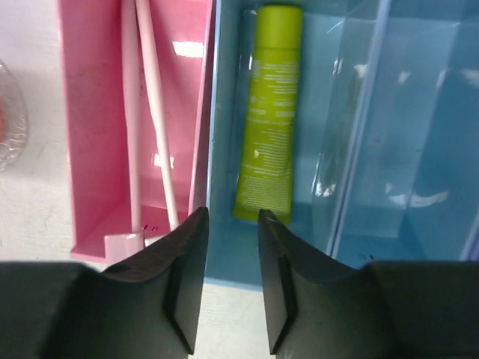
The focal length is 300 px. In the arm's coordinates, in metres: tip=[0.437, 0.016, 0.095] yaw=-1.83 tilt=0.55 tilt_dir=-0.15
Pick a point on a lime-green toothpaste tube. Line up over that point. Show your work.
Lime-green toothpaste tube: pixel (265, 181)
Where the gripper would land: (240, 169)
Offset right in the picture ≈ 0.020 m
Offset up in the picture ≈ -0.007 m
Picture right, in the arm's axes = (cos(yaw), sin(yaw)) = (cos(-1.83), sin(-1.83)) = (-0.256, -0.967)
Picture up, in the arm's axes = (-sin(yaw), cos(yaw)) = (0.967, -0.256)
Move = offset right · picture right + offset up · picture up = 0.020 · (-0.256, -0.967) + (-0.007) · (0.967, -0.256) = (-0.012, -0.018) m
Target = tip + move = (0.437, 0.016) + (-0.012, -0.018) = (0.425, -0.002) m
Length of the move = √((-0.012)² + (-0.018)²) = 0.022 m
Already lined up (within 0.02 m)? 0.022 ≥ 0.02, so no
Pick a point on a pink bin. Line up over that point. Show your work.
Pink bin: pixel (183, 25)
Where the gripper would land: (240, 169)
Offset right in the picture ≈ -0.040 m
Offset up in the picture ≈ 0.100 m
Picture right, in the arm's axes = (cos(yaw), sin(yaw)) = (cos(-1.83), sin(-1.83)) = (-0.256, -0.967)
Picture up, in the arm's axes = (-sin(yaw), cos(yaw)) = (0.967, -0.256)
Move = offset right · picture right + offset up · picture up = -0.040 · (-0.256, -0.967) + 0.100 · (0.967, -0.256) = (0.107, 0.013) m
Target = tip + move = (0.437, 0.016) + (0.107, 0.013) = (0.544, 0.029) m
Length of the move = √(0.107² + 0.013²) = 0.108 m
Already lined up (within 0.02 m)? 0.108 ≥ 0.02, so no
